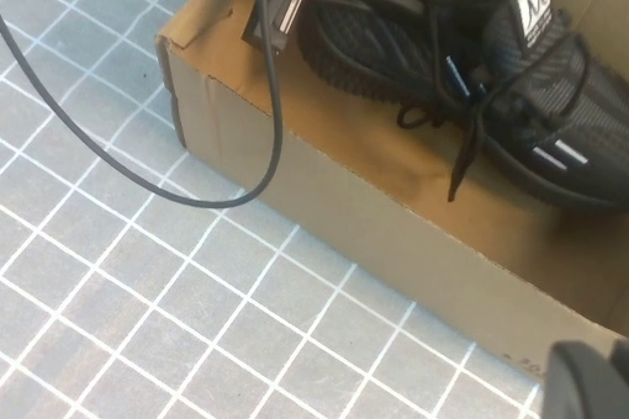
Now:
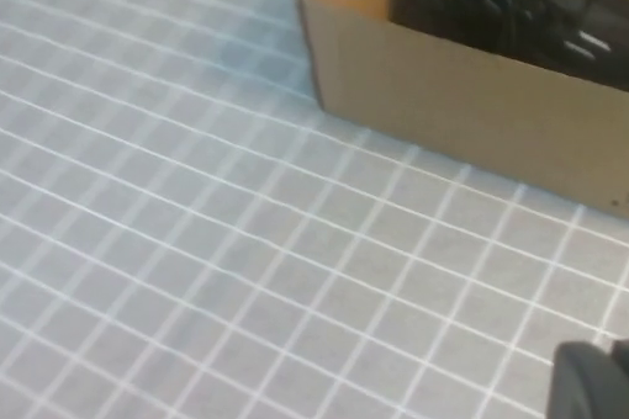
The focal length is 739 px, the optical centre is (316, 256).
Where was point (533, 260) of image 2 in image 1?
[410, 410]
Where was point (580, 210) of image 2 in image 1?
[471, 348]
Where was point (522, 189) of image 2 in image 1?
[412, 308]
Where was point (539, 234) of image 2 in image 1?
[422, 375]
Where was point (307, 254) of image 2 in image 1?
[144, 364]
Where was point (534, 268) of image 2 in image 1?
out of view
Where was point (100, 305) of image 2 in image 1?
out of view
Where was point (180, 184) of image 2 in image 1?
out of view
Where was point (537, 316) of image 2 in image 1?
out of view
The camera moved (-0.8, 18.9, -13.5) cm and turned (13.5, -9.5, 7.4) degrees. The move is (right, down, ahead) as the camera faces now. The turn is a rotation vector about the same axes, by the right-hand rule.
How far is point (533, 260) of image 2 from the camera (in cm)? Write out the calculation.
In image 1: (410, 410)
Lens distortion: small
With the camera's turn undone = (410, 410) rotated by (-13.5, 9.5, -7.4) degrees = (586, 591)
Disparity in y = 591 - 260 = 331 px
Pixels from centre = 591 - 256 = 335 px
Depth = (focal length × move down - pixels from centre × move ahead) / disparity = (739 × 18.9 - 335 × (-13.5)) / 331 = (13967.1 - (-4522.5)) / 331 = 18489.6 / 331 = 55.9 cm
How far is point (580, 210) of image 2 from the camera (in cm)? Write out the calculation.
In image 1: (471, 348)
Lens distortion: small
With the camera's turn undone = (471, 348) rotated by (-13.5, 9.5, -7.4) degrees = (643, 512)
Disparity in y = 512 - 210 = 302 px
Pixels from centre = 512 - 256 = 256 px
Depth = (focal length × move down - pixels from centre × move ahead) / disparity = (739 × 18.9 - 256 × (-13.5)) / 302 = (13967.1 - (-3456)) / 302 = 17423.1 / 302 = 57.7 cm
